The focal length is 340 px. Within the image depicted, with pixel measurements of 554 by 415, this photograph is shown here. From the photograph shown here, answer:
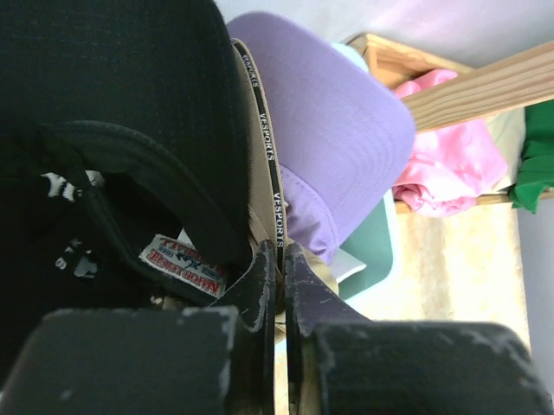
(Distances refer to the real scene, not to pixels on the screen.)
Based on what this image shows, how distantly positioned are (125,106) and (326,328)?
0.127m

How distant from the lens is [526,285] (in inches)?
30.15

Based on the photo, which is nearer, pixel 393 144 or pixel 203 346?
pixel 203 346

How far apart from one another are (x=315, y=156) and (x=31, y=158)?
0.136 meters

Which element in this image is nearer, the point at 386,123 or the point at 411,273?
the point at 386,123

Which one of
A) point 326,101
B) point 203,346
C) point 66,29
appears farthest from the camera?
point 326,101

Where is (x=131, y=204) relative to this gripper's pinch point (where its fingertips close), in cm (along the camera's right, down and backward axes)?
(-7.4, -2.1, -1.5)

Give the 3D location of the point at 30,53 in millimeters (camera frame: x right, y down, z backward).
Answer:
(-93, -57, -124)

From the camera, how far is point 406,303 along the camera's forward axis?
1.736ft

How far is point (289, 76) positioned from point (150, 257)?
0.112 meters

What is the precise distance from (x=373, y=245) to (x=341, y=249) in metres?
0.034

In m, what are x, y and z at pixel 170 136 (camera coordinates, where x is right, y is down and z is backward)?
(-0.043, -0.028, -0.132)

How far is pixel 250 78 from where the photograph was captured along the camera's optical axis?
0.139 meters

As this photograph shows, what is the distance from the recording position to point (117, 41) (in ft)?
0.414

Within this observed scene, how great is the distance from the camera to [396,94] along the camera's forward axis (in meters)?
0.492

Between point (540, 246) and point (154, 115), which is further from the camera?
point (540, 246)

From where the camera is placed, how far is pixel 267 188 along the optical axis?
0.135 metres

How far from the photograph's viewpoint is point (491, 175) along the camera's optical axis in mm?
493

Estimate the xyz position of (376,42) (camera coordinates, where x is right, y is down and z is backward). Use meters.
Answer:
(0.124, -0.215, -0.436)

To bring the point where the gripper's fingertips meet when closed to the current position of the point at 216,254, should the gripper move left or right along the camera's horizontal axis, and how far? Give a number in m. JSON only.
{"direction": "left", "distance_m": 0.030}

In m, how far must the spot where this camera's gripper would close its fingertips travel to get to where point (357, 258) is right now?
0.171

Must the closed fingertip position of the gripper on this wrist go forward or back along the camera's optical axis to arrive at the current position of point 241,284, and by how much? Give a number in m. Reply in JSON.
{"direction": "back", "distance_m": 0.052}

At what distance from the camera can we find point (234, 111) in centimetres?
13.5

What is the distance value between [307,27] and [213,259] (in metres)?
0.357

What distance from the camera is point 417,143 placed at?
49.4cm

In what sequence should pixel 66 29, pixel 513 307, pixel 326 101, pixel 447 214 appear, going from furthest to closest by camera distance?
pixel 513 307 → pixel 447 214 → pixel 326 101 → pixel 66 29

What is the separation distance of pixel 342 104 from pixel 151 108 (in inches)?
3.76
